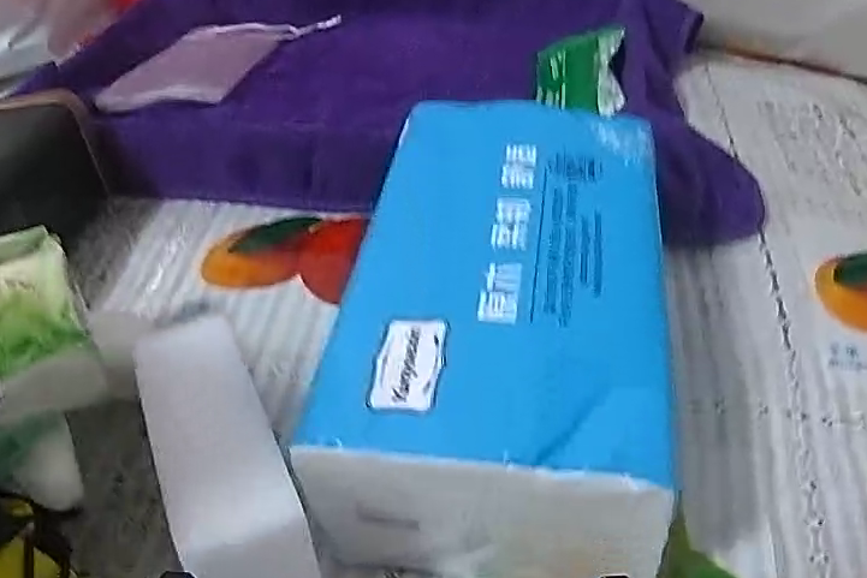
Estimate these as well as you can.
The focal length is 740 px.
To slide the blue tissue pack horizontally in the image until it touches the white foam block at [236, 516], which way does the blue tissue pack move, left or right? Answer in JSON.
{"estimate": "left"}
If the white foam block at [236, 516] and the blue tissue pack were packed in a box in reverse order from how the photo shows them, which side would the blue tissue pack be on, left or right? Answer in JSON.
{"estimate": "left"}
